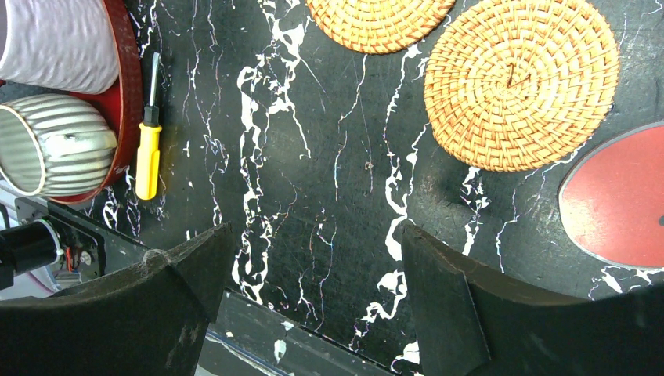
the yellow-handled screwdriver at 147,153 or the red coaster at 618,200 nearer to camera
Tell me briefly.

The red coaster, by the look of it.

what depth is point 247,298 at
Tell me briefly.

34.2 cm or so.

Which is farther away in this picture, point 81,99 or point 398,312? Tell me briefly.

Point 81,99, I'd say.

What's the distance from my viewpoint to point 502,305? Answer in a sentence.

It's about 6.2 cm away.

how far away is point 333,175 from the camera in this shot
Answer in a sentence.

It's roughly 26.0 cm from the lens.

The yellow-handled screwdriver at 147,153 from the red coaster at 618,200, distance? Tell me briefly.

~37.0 cm

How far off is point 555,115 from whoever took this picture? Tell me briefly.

Roughly 18.4 cm.

